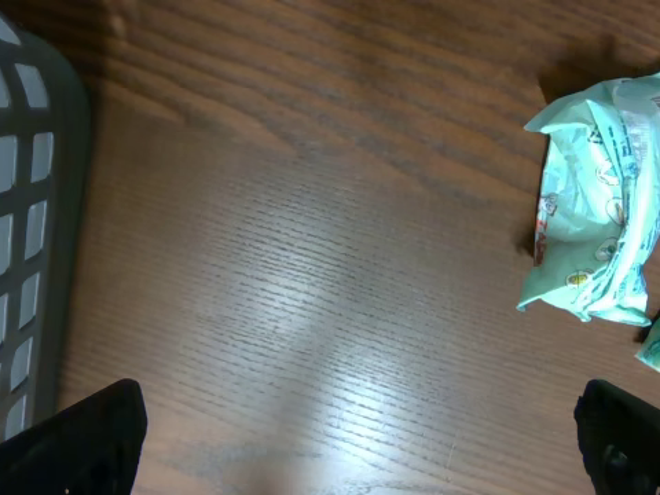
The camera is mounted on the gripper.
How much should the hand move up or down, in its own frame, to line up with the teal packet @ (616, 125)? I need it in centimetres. 3.7 centimetres up.
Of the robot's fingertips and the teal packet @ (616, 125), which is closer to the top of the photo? The teal packet @ (616, 125).
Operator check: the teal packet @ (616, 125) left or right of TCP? Right.
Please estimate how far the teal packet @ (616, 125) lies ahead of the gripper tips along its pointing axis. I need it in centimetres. 11.5 centimetres.
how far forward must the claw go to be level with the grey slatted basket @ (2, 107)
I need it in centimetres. 9.4 centimetres.
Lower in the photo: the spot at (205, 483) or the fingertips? The spot at (205, 483).
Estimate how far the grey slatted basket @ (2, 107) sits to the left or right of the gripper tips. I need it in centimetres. 12.8 centimetres to the left.
